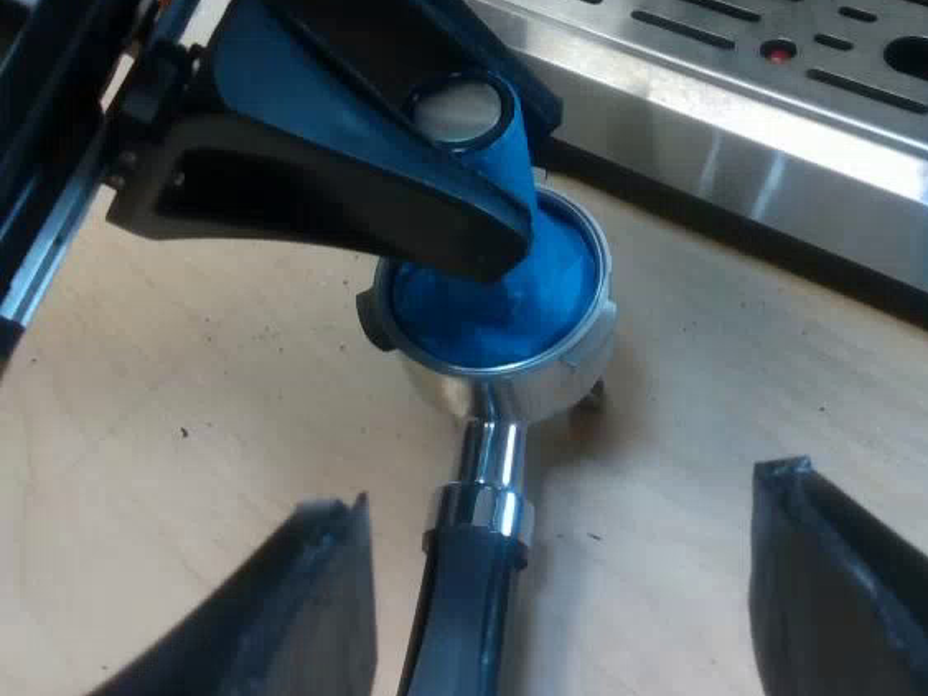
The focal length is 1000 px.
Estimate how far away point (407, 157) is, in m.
0.182
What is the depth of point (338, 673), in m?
0.105
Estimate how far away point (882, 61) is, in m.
0.294
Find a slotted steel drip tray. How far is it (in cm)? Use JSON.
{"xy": [841, 81], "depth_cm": 29.3}
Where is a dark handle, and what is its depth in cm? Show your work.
Position in the image: (452, 667)
Opposite edges: (417, 611), (504, 627)
Size in the image = √((504 − 417)² + (627 − 611)²) = 88 px
Physical size ≈ 2.0 cm
Distance = focal length × physical size / size in the image = 1000 × 2.0 / 88 = 22.7 cm
